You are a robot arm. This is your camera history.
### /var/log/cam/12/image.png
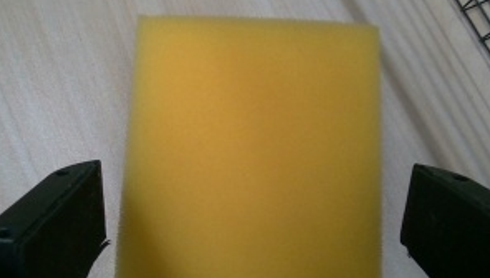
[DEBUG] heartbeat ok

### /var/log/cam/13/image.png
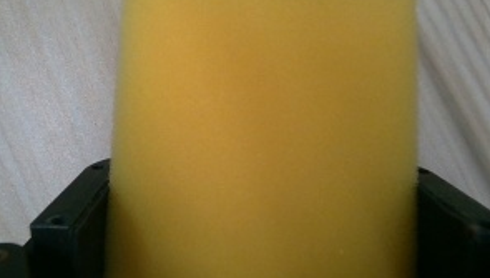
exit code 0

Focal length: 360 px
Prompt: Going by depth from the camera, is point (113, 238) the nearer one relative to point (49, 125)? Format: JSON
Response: {"result": true}

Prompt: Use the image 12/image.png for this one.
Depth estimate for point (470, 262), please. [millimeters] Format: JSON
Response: {"result_mm": 73}

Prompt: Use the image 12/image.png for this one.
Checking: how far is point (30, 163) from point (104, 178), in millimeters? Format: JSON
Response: {"result_mm": 27}

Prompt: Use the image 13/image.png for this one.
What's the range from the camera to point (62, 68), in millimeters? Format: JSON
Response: {"result_mm": 111}

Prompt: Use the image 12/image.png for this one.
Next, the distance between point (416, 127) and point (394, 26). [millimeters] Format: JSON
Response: {"result_mm": 39}

